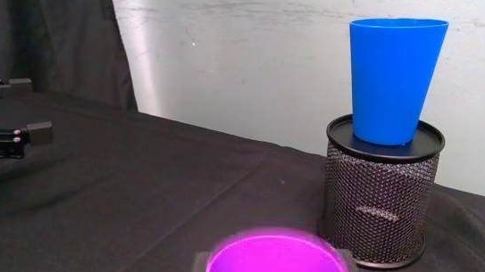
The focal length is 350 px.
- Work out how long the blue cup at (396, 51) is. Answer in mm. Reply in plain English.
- The estimated length of the blue cup at (396, 51) is 94 millimetres.
